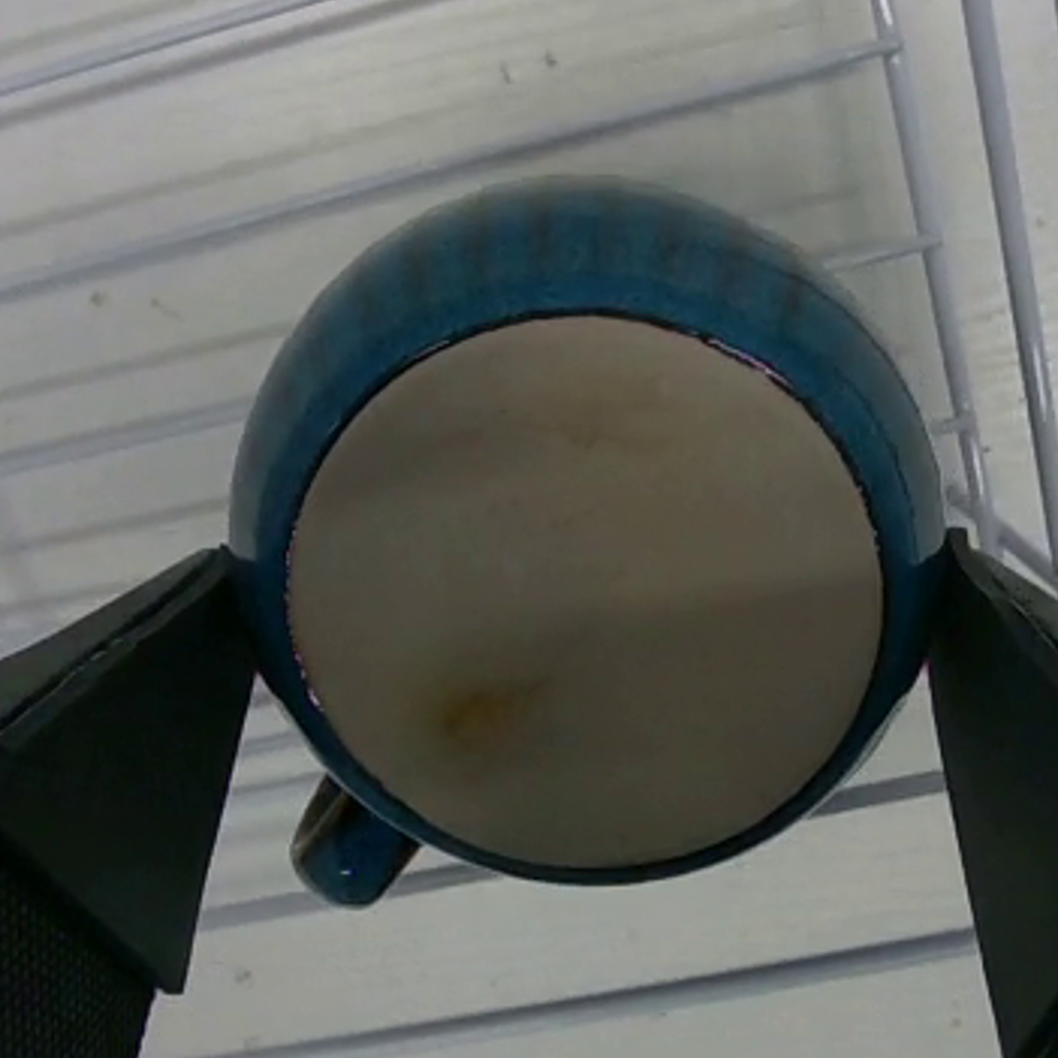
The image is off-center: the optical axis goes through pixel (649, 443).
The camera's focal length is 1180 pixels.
Query: Report the vector from the camera to the light-blue mug as three numbers in cm, with axes x right, y down, z forward.
Result: (-0.6, 0.8, 11.6)
